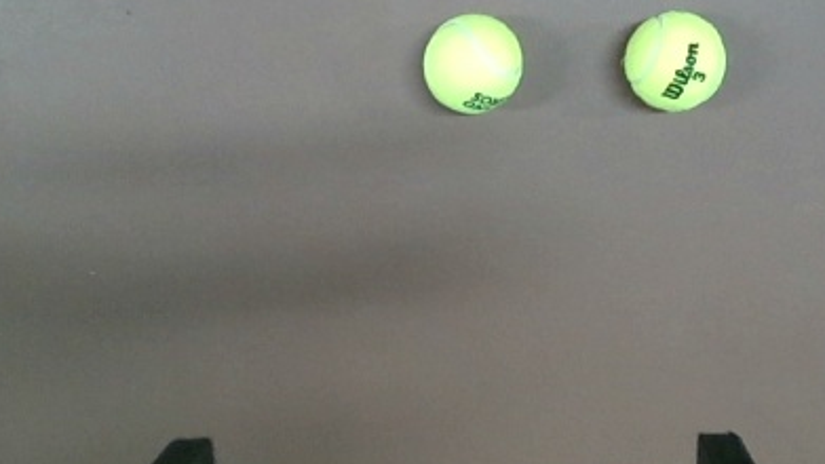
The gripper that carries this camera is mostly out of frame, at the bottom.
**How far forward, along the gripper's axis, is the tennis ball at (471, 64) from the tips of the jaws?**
Around 38.1 centimeters

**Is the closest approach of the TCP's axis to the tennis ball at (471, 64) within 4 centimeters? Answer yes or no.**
No

